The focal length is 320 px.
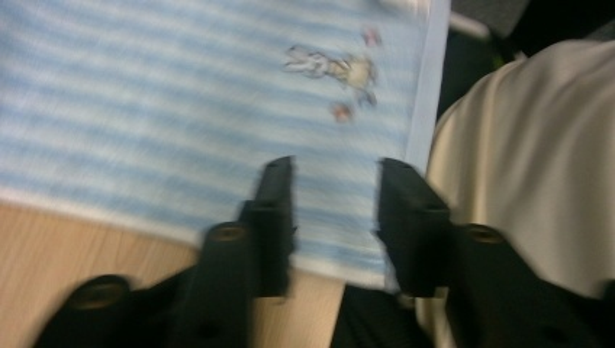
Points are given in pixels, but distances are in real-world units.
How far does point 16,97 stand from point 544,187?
31.7cm

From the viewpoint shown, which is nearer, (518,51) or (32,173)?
(32,173)

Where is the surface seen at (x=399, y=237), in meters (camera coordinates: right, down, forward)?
(0.024, 0.017, 0.084)

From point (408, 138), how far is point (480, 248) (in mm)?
153

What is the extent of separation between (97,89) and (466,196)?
0.243m

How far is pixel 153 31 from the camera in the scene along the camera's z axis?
0.209 metres

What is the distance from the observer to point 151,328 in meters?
0.062

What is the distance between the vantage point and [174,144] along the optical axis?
194 millimetres

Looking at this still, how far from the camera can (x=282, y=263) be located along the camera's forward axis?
0.080m

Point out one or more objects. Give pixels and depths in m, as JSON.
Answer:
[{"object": "towel", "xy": [180, 87], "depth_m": 0.203}]

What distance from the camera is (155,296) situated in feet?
0.213

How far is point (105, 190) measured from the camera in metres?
0.184

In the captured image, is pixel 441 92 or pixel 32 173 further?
pixel 441 92

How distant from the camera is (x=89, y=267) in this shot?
6.85 inches

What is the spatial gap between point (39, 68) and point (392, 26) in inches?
9.30

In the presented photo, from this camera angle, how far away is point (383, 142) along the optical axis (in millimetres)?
209

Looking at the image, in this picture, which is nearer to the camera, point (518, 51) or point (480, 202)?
point (480, 202)

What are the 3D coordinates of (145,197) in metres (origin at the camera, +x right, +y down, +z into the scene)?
(-0.096, 0.014, 0.185)
